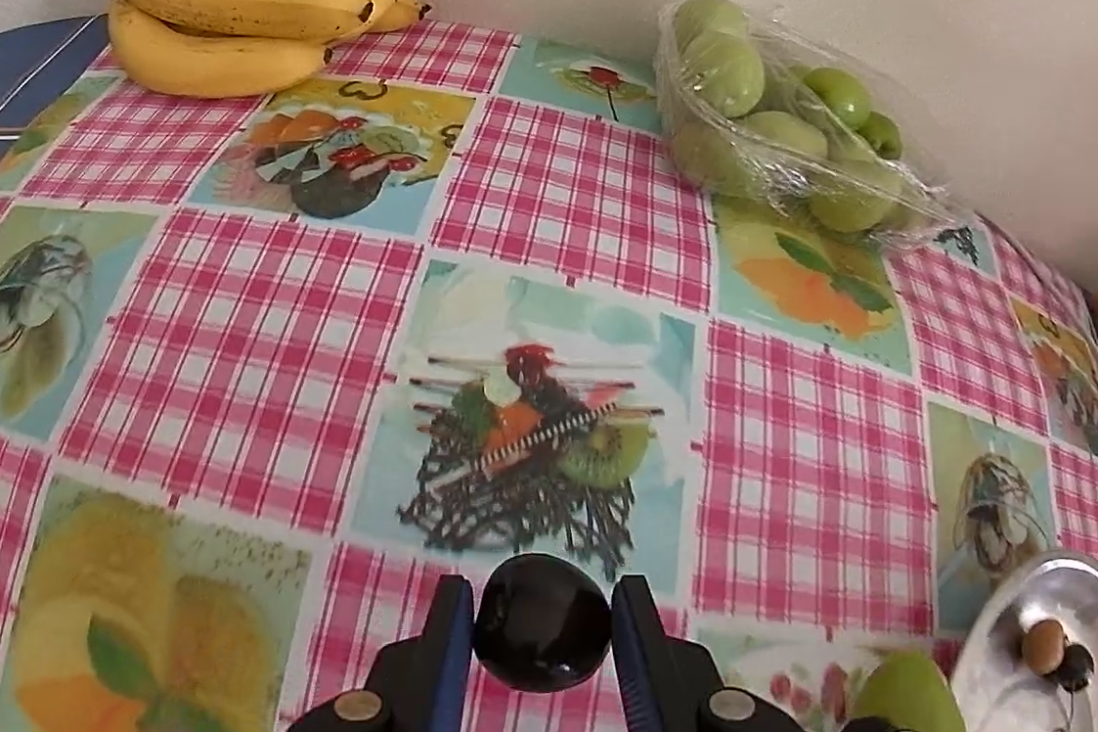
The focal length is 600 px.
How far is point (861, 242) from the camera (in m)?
0.303
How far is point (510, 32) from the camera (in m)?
0.325
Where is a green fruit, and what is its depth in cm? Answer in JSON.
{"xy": [721, 66], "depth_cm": 23.5}
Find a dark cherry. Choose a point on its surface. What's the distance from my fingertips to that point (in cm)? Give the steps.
Where the fingertips would meet: pixel (535, 597), depth ≈ 13.1 cm
Dark cherry: pixel (541, 631), depth ≈ 11.5 cm
Ahead = object depth - fingertip depth = 11.5 - 13.1 = -1.6 cm
Right of the fingertips ≈ 0.1 cm
Down from the fingertips ≈ 0.3 cm
Distance = √(ahead² + right² + down²) = √((-1.6)² + 0.1² + 0.3²) = 1.6 cm
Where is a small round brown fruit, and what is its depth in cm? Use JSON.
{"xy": [1035, 640], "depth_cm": 20.3}
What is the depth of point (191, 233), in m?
0.224
